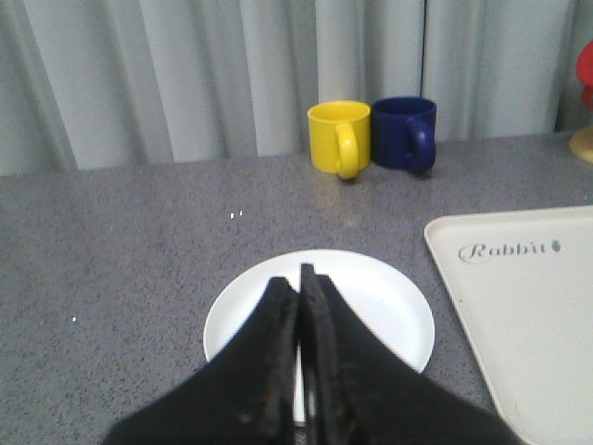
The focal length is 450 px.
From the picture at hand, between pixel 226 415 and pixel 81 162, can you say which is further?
pixel 81 162

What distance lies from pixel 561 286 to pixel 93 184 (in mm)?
626

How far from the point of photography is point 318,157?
2.149 feet

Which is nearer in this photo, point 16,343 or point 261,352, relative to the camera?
point 261,352

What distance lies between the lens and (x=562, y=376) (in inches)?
12.84

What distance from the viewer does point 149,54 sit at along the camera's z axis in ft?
2.215

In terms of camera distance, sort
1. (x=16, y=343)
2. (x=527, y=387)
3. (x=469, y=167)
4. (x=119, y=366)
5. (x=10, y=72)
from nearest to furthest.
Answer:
(x=527, y=387)
(x=119, y=366)
(x=16, y=343)
(x=469, y=167)
(x=10, y=72)

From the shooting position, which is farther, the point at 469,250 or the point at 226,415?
the point at 469,250

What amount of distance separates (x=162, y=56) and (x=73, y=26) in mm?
123

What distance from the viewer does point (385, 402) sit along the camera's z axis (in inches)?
2.52

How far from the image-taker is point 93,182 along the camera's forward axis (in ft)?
2.308

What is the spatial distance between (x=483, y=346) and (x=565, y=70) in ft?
1.617

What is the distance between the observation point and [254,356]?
0.079 metres

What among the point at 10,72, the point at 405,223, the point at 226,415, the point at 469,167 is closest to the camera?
the point at 226,415

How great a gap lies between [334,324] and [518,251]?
416 millimetres

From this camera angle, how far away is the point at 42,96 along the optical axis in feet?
2.302

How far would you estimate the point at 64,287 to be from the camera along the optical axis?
0.475 metres

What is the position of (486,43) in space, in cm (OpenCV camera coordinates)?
(27.0, -22.6, 65.2)

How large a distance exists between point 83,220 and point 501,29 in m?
0.625

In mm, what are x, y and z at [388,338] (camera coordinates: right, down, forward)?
(75, 112, 373)

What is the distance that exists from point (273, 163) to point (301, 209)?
15.5 cm

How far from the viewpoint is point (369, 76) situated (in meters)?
0.696

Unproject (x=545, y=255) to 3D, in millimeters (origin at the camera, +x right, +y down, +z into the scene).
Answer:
(238, 51, 441)
